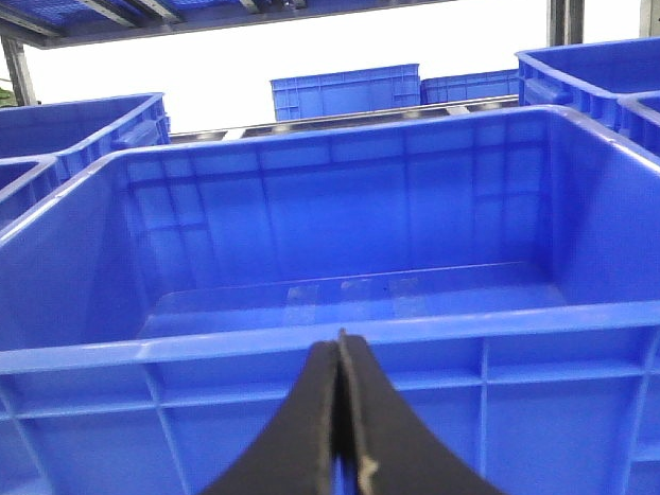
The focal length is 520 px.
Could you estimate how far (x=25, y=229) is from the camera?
0.35 m

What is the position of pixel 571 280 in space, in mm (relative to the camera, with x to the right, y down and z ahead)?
(207, 28, 447)

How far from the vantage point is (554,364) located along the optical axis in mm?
210

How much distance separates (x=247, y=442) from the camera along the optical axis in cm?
23.2

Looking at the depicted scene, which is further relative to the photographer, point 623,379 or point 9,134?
point 9,134

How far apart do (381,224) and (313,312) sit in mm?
109

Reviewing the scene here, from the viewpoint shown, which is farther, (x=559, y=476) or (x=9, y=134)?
(x=9, y=134)

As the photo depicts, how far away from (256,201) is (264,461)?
0.45 meters

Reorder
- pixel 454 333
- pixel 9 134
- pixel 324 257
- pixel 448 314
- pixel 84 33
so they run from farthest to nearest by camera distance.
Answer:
1. pixel 84 33
2. pixel 9 134
3. pixel 324 257
4. pixel 448 314
5. pixel 454 333

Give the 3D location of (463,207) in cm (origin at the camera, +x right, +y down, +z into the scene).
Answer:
(12.9, -3.9, 50.3)

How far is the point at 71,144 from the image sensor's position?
0.82 meters

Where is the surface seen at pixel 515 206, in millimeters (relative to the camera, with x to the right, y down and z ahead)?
(179, -40, 501)

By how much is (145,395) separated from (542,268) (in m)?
0.40

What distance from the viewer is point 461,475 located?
2.62 inches

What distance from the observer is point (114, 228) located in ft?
1.55

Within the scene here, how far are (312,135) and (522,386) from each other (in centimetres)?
32.2

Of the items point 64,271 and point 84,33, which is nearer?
point 64,271

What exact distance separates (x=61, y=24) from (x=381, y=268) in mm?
1976

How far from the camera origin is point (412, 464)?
6.9 centimetres

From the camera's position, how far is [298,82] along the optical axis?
141.7 cm

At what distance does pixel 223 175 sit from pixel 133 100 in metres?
0.39

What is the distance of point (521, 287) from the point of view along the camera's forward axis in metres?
0.49

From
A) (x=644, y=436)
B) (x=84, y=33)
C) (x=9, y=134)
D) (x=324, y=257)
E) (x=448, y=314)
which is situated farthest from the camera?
(x=84, y=33)
